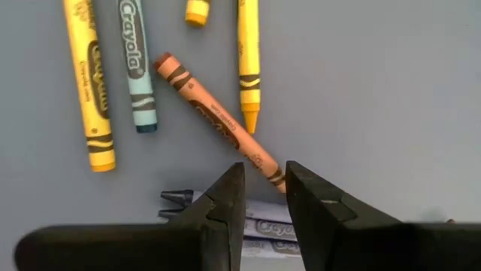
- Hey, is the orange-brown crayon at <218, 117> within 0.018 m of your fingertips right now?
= no
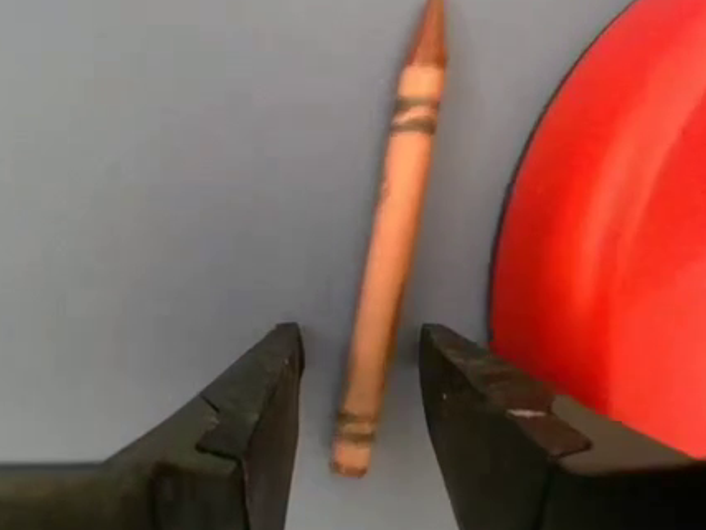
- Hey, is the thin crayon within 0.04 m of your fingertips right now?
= yes
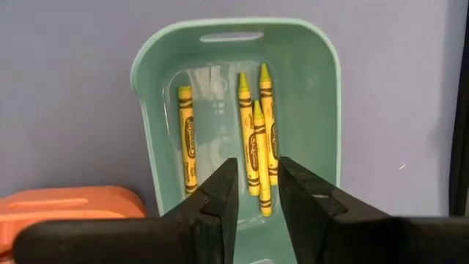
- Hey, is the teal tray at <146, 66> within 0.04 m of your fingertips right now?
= no
